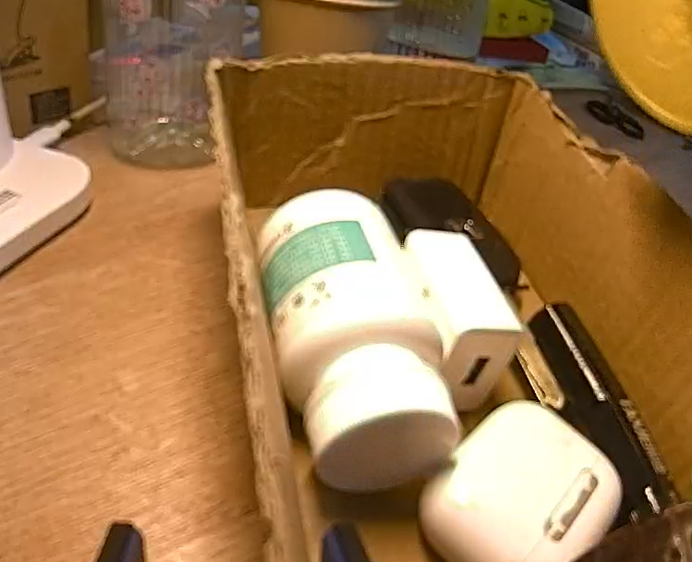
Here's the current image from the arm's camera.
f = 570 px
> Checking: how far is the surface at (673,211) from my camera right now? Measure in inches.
5.9 in.
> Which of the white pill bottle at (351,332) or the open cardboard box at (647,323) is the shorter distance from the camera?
The white pill bottle.
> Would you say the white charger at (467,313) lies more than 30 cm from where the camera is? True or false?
False.
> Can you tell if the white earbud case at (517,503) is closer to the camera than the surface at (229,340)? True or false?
True.
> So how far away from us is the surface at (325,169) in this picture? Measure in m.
0.223 m.
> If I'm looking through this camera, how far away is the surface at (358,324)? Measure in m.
0.124 m.
